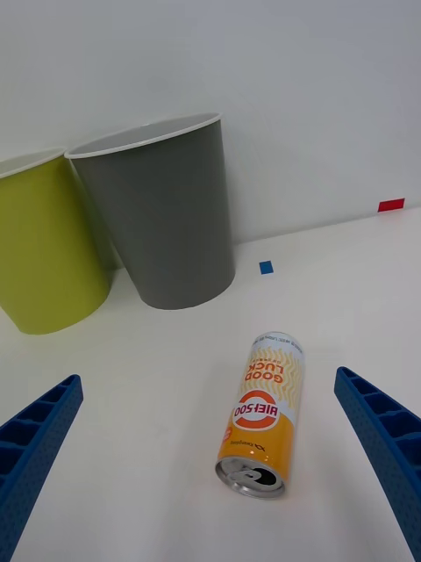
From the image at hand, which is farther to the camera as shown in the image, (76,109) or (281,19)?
(76,109)

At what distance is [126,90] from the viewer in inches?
19.91

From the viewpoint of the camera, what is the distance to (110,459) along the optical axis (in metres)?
0.313

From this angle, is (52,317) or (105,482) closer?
(105,482)

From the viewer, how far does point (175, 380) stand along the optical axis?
1.247 ft

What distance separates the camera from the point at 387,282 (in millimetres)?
447

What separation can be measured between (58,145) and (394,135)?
539 mm

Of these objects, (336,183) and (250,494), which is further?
(336,183)

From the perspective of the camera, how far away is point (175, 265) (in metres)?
0.453

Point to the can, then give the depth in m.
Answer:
(265, 413), 0.262 m

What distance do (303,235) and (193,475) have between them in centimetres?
44.3

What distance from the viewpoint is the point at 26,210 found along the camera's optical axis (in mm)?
424

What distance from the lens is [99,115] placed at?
52.3 centimetres

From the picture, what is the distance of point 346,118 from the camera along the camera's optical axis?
53.3cm

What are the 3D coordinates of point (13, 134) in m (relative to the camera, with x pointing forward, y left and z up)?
(0.537, 0.305, 0.234)

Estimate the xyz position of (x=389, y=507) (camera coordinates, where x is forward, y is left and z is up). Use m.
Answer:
(0.236, -0.127, -0.155)

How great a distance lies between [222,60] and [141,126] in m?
0.150

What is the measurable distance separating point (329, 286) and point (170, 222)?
22.8 centimetres
